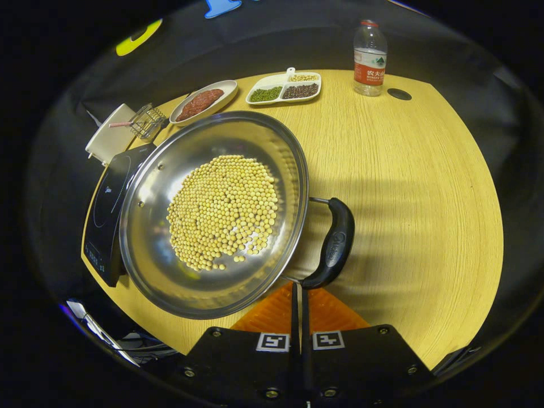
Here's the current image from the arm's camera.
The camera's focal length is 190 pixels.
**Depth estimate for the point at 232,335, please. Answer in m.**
0.062 m, roughly.

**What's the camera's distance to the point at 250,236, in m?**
The camera is 0.208 m from the point at 250,236.

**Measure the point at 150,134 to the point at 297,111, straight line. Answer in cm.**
Somewhere around 41.9 cm.

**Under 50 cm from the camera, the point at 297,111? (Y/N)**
Y

